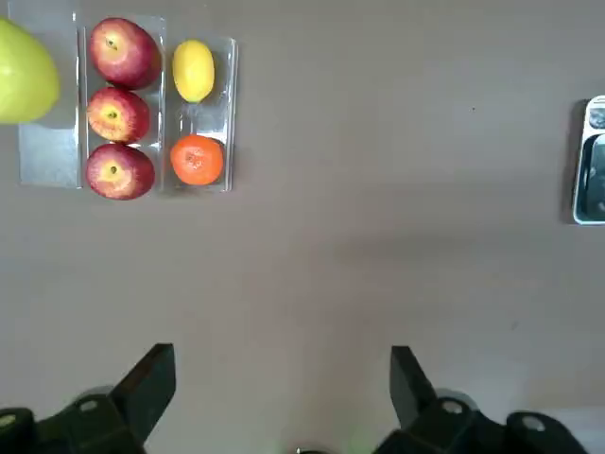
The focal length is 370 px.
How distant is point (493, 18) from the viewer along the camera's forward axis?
55.8 centimetres

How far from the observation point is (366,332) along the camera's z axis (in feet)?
2.17

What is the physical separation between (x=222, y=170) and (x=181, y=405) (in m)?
0.45

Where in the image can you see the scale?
(595,161)

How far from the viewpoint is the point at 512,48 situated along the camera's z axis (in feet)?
1.86

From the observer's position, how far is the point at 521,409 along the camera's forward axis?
698 millimetres

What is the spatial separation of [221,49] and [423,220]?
0.42 metres

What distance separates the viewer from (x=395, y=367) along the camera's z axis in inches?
5.16

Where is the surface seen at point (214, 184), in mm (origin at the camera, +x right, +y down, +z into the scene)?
(-149, -78, 606)

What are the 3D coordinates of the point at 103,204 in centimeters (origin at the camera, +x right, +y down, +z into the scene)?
(-33.7, -4.6, 61.2)

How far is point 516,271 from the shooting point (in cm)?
64.1

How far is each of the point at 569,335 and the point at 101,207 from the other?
0.86 meters

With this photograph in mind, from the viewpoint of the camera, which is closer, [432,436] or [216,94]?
[432,436]

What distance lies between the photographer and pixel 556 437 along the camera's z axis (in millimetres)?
85

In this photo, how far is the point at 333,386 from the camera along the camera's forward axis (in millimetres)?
685

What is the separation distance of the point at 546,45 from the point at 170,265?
705 millimetres

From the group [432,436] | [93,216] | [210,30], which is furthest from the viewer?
[93,216]

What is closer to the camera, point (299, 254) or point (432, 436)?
point (432, 436)
